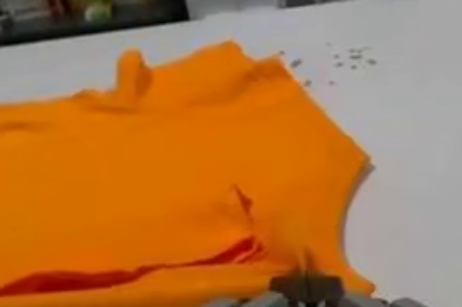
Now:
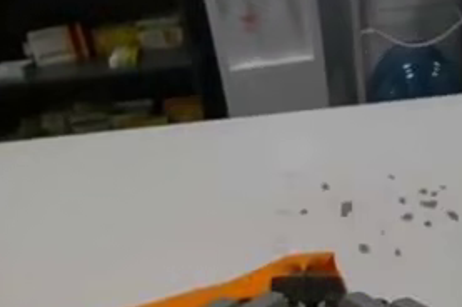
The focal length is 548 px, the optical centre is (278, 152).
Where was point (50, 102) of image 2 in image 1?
hidden
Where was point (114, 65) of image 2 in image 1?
[89, 19]
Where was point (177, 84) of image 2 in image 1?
hidden
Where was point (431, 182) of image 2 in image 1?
[358, 47]
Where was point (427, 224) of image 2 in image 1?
[352, 68]
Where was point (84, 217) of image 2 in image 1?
[99, 82]
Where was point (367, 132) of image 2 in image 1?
[314, 22]
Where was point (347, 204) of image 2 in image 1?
[297, 62]
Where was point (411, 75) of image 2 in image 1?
hidden
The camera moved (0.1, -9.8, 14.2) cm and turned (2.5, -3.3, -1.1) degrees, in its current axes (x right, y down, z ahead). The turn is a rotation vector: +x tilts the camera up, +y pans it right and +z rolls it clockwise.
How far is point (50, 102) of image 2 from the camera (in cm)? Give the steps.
Same point in image 1: hidden, so can't triangulate
Depth ≈ 197.2 cm
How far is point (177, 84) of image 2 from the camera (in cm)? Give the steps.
Same point in image 1: hidden, so can't triangulate
Depth ≈ 191.9 cm
